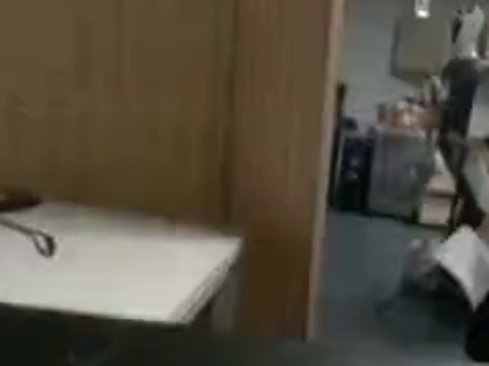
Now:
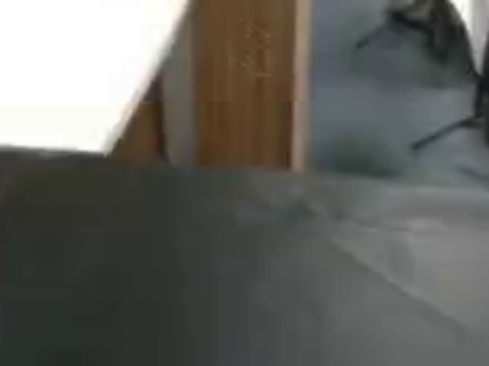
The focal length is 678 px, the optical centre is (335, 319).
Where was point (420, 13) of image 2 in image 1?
[430, 285]
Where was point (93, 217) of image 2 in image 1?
[175, 352]
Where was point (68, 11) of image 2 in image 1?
[158, 256]
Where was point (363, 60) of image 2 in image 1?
[379, 320]
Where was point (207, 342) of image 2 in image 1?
out of view
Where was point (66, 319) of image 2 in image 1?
out of view
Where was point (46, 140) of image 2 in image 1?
[145, 319]
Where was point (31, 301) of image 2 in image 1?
out of view
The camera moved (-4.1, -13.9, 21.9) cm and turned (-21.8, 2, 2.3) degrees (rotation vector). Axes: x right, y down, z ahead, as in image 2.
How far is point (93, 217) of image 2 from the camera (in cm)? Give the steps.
Same point in image 1: (175, 352)
Lens distortion: small
Without the rotation = (175, 352) rotated by (21.8, -2, -2.3) degrees = (136, 92)
Shift in y = 92 - 217 = -125 px
Pixels from centre = 92 - 319 = -227 px
Depth = (focal length · move down - pixels from centre · move ahead) / shift = (678 · (-13.9) - (-227) · 21.9) / (-125) = (-9424.2 - (-4971.3)) / (-125) = -4452.9 / (-125) = 35.6 cm
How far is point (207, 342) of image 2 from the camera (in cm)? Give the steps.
Same point in image 1: out of view, so can't triangulate
Depth by eye ≈ 29.0 cm
